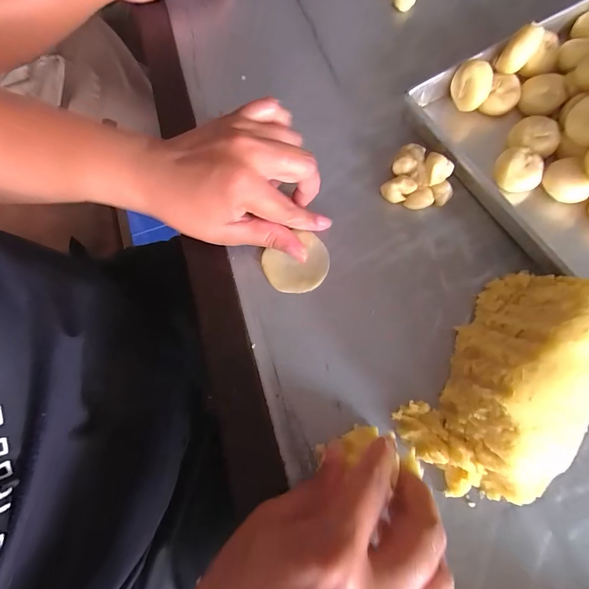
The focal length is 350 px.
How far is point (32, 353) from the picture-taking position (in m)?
0.22

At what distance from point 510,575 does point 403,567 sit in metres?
0.11

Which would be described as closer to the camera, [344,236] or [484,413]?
[484,413]

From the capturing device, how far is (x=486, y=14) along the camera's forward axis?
1.220 ft

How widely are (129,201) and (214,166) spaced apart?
0.254 feet

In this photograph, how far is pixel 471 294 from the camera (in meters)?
0.28

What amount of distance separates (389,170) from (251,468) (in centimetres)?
28.0

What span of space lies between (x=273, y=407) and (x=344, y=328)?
0.08 m

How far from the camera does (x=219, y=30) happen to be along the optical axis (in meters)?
0.41

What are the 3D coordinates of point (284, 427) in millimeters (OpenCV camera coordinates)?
(-7, 96, 252)

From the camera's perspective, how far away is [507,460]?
0.671 feet

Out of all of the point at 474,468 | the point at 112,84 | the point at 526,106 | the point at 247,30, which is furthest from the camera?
the point at 112,84

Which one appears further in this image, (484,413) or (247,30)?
(247,30)

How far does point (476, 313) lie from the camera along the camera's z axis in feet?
0.89

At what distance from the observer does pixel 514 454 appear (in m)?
0.20

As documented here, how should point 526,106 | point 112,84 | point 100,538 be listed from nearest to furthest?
1. point 100,538
2. point 526,106
3. point 112,84

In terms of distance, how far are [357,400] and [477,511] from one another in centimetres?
10.1

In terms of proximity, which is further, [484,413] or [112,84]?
[112,84]

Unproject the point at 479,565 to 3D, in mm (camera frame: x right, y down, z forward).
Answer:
(116, 169, 218)

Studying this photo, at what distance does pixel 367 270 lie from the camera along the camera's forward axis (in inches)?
11.58

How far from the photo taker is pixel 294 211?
0.916 feet

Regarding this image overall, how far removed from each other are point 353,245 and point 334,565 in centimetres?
22.4

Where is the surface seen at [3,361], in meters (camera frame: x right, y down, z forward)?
(-0.176, 0.040, 0.211)
